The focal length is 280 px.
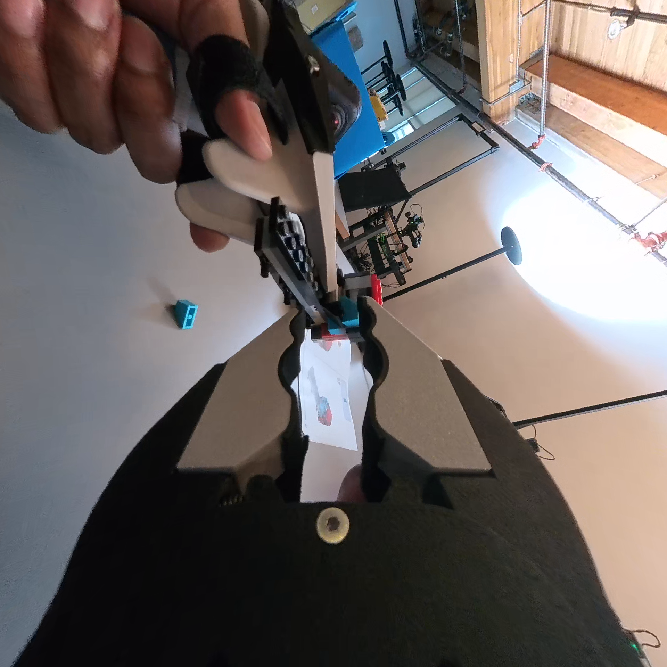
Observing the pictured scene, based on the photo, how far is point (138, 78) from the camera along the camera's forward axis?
0.106 meters

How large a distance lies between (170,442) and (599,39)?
495.5 cm

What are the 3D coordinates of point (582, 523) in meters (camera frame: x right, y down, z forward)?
(1.681, 1.280, 1.890)

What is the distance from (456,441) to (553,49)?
561.6cm

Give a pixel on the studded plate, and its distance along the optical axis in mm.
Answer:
[288, 260], 122 mm

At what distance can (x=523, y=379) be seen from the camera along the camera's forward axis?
96.52 inches

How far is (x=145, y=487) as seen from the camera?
5.9cm

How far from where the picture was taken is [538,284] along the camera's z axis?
2.751 meters

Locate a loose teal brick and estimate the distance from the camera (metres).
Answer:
(186,314), 0.176 metres

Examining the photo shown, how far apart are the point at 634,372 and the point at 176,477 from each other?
3.103 metres

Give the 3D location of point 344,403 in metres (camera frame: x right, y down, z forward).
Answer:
(0.014, 0.094, 0.374)

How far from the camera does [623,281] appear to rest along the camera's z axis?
241.1cm

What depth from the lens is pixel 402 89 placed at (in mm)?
4737

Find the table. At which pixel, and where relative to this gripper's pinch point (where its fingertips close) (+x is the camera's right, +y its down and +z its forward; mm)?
(72, 361), offset (-112, 27, -31)

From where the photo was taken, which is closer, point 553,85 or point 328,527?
point 328,527

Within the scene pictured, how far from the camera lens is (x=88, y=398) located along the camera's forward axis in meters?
0.122

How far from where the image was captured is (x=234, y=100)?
0.108 m

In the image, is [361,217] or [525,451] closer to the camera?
[525,451]
